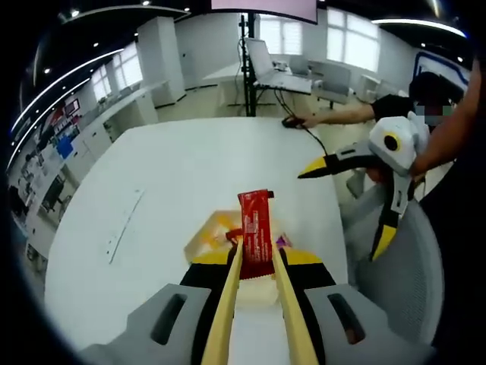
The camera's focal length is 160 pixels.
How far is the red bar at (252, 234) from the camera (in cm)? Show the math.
Actual span ≈ 2.5 cm
Edge pixels: (242, 234), (269, 234)
Apparent span = 269 − 242 = 27 px
Distance from the camera = focal length × actual span / apparent span = 160 × 2.5 / 27 = 14.8 cm
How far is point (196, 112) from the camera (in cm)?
273.3
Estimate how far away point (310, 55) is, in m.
3.043
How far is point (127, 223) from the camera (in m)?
0.349
